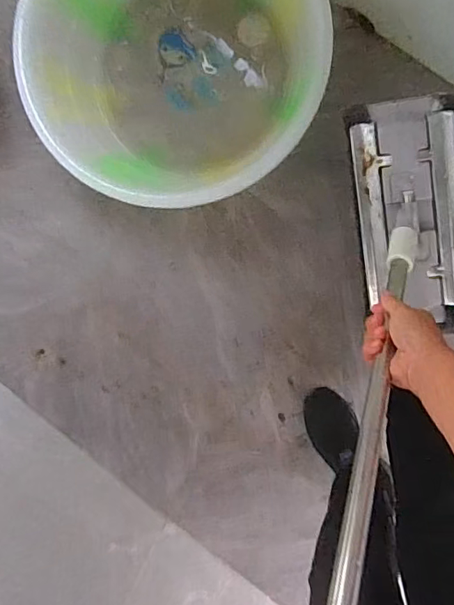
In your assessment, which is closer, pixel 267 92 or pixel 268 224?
pixel 267 92

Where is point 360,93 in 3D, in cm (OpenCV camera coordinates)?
(25.6, -40.3, 92.0)

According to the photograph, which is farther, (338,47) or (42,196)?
(42,196)

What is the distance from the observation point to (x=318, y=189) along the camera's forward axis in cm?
96.2

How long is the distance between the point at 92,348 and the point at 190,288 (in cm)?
24.8

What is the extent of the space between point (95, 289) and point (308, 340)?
461mm

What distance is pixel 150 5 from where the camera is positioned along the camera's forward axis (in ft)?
3.038

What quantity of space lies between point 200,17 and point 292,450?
2.892 ft

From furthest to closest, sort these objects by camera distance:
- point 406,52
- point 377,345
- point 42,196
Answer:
point 42,196 → point 406,52 → point 377,345

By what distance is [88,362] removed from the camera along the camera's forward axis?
1.110 m

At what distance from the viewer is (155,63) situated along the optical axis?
961 millimetres

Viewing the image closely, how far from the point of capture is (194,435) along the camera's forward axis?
1.094m

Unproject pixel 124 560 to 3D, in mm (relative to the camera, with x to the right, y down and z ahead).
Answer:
(-177, 445, 964)

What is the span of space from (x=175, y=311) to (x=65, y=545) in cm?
44.0

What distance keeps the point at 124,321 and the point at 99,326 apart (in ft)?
0.185

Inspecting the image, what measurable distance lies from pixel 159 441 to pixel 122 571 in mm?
242

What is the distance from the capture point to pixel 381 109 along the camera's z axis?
0.689m

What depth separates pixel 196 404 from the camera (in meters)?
1.080

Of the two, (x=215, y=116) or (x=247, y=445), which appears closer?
(x=215, y=116)

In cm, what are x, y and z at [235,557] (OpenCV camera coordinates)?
(2.0, 51.5, 111.2)

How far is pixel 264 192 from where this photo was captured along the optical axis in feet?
3.211

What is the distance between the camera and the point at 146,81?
3.157ft

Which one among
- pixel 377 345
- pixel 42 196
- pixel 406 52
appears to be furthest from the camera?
pixel 42 196
